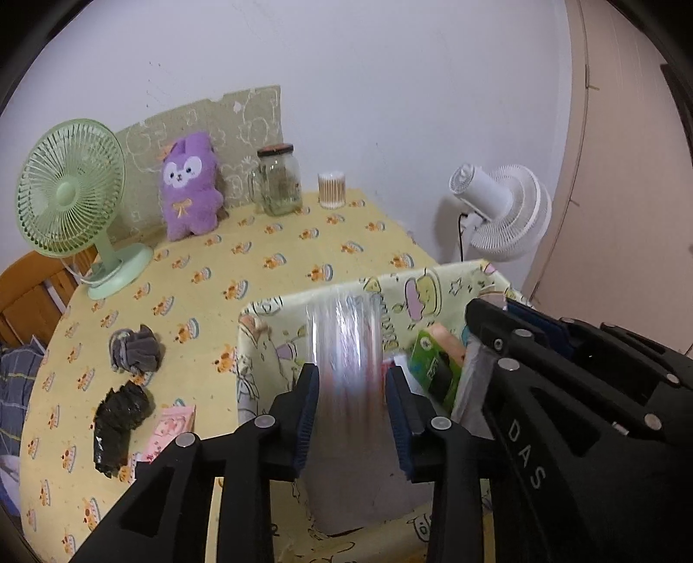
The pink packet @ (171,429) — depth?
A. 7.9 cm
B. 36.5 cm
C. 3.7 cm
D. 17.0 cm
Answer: D
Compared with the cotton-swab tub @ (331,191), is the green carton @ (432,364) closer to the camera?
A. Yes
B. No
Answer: A
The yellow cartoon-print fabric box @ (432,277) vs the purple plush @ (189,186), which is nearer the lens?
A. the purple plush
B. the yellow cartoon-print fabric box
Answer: B
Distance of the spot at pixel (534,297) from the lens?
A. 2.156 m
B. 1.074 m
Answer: B
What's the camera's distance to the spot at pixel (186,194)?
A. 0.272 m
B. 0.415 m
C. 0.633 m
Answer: B
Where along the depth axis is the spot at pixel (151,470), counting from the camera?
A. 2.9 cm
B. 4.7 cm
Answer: B
